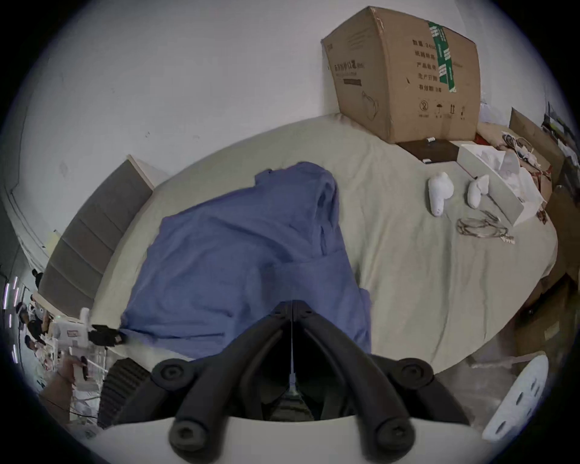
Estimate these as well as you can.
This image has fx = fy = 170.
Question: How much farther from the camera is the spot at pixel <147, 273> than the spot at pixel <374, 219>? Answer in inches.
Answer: 3.3 inches

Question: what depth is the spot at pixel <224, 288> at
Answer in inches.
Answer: 11.6 inches

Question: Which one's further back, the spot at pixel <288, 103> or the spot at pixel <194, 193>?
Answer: the spot at pixel <288, 103>

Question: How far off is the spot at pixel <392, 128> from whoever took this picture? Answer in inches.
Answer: 17.3 inches

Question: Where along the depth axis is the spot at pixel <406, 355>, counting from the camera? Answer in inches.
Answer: 5.8 inches

